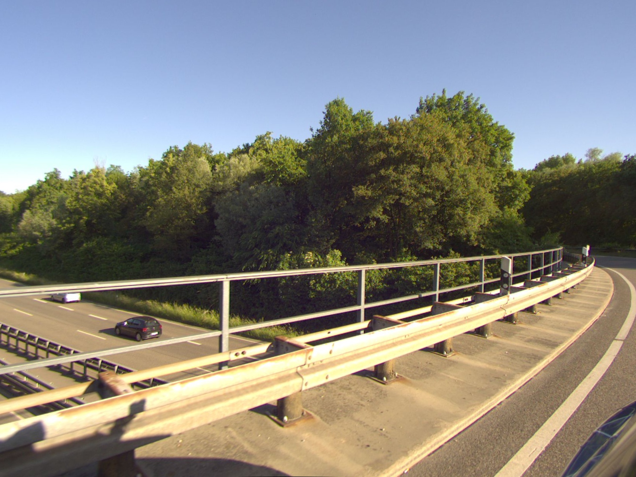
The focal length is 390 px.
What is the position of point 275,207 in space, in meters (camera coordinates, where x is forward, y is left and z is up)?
(38.15, 4.16, 2.92)

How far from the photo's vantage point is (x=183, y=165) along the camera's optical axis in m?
43.6

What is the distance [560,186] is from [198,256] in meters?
67.3

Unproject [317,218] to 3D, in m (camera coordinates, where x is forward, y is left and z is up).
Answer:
(34.41, 0.14, 1.67)

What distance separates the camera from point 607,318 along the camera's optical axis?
795 centimetres

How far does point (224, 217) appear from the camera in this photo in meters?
38.8

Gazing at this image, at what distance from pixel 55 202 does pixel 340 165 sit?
51197 mm

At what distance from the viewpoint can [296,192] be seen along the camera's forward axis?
140 feet

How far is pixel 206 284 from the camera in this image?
1508 inches

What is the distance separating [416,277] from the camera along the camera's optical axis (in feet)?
91.0

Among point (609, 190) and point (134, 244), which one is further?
point (609, 190)

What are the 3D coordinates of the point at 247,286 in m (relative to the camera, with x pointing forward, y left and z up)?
(34.75, 6.34, -4.06)

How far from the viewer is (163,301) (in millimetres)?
40620

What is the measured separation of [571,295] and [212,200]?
4214 cm

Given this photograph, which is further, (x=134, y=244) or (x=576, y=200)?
(x=576, y=200)

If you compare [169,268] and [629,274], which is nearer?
[629,274]

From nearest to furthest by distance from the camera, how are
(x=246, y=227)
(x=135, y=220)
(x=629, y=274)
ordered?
1. (x=629, y=274)
2. (x=246, y=227)
3. (x=135, y=220)

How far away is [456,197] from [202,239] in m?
30.1

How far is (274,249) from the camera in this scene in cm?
3270

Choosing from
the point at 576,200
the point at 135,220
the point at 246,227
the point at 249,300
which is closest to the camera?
the point at 249,300

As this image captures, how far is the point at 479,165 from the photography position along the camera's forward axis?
107ft

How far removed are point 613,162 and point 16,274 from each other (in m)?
96.1

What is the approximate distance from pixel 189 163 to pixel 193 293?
1941cm
